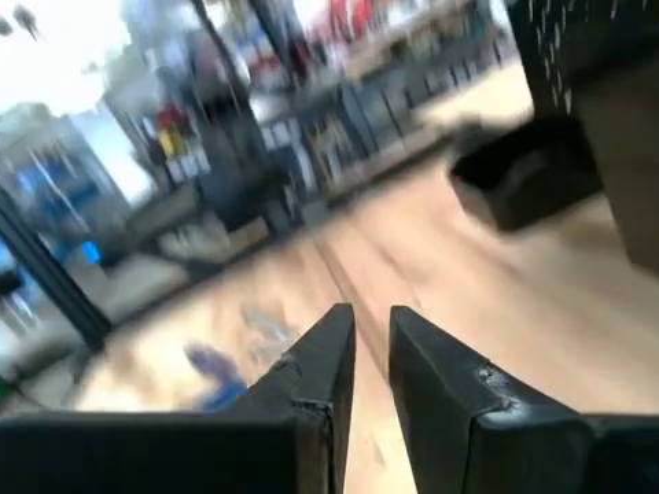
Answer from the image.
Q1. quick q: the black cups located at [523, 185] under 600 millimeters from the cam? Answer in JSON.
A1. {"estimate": true}

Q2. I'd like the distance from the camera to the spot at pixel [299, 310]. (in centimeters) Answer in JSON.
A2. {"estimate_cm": 46.9}

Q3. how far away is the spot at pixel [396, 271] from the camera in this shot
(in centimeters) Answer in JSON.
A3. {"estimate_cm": 44.9}

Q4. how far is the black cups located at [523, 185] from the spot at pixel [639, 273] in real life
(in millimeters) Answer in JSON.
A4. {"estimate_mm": 97}

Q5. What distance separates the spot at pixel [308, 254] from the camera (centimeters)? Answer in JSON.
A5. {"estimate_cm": 58.2}

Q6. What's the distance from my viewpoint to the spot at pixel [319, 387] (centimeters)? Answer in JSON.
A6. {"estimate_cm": 6.5}

